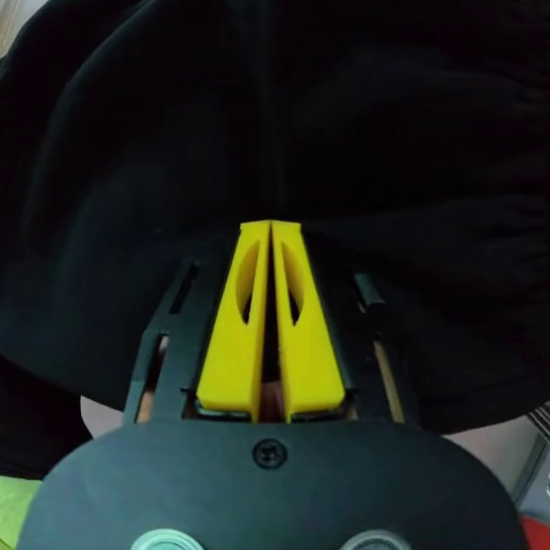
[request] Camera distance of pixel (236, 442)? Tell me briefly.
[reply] Around 51 mm.
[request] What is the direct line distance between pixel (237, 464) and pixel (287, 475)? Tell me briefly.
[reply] Estimated: 9 mm.
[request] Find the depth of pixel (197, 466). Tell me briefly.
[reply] 47 mm.
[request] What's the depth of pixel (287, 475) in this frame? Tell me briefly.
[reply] Roughly 46 mm from the viewpoint.
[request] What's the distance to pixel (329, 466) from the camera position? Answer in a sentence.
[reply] Its depth is about 47 mm.
